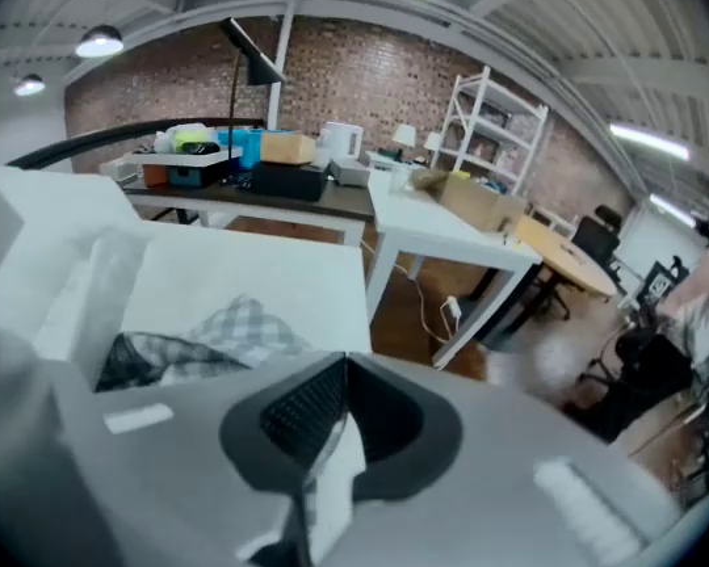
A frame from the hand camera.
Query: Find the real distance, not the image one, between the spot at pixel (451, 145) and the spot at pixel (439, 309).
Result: Approximately 218 centimeters.
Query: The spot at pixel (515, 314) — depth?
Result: 148 centimeters from the camera.
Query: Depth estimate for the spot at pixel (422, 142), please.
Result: That's 209 centimeters.
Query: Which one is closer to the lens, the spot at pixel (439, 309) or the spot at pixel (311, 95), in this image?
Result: The spot at pixel (439, 309) is closer.
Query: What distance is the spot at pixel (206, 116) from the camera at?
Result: The camera is 170 centimeters from the spot at pixel (206, 116).
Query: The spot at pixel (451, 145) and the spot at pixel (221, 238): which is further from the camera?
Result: The spot at pixel (451, 145), by depth.
